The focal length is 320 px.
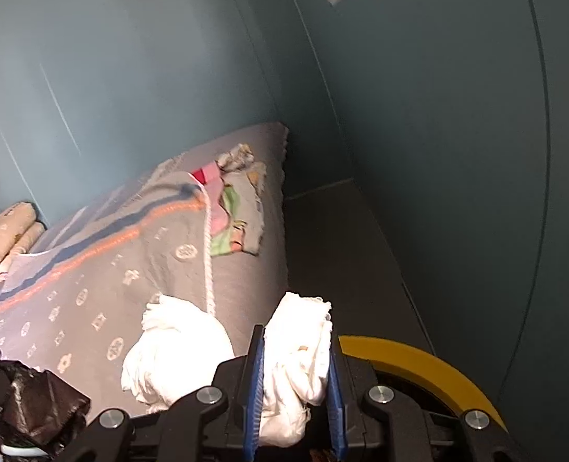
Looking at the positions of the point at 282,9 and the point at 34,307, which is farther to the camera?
the point at 282,9

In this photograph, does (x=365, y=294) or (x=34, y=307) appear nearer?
(x=34, y=307)

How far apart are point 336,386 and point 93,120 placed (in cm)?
197.5

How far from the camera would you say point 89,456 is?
0.049m

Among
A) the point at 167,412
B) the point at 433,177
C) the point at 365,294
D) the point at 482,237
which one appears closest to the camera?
the point at 167,412

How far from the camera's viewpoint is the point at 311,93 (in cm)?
152.1

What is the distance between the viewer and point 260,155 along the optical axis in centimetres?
113.4

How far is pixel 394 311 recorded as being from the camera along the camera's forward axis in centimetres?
91.1

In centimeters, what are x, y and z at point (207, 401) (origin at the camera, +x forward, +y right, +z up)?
(7.3, -2.0, -4.4)

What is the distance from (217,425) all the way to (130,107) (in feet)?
6.013

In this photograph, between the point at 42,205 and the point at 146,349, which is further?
the point at 42,205

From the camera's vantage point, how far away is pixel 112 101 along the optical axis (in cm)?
150.1

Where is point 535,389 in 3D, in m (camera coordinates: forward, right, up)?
(0.228, 0.265, -0.163)

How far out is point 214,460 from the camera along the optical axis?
0.201 feet

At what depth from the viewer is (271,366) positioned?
107mm

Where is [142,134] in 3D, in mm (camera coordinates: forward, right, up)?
(1612, -792, 547)

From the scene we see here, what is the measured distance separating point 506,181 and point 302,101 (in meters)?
1.443

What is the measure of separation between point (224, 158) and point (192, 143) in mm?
825

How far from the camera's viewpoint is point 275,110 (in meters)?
1.566

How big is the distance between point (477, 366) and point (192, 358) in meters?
0.497

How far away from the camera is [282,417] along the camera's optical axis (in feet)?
0.311

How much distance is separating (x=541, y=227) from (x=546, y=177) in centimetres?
4.6

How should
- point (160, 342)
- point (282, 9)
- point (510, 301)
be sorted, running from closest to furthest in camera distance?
point (160, 342) < point (510, 301) < point (282, 9)
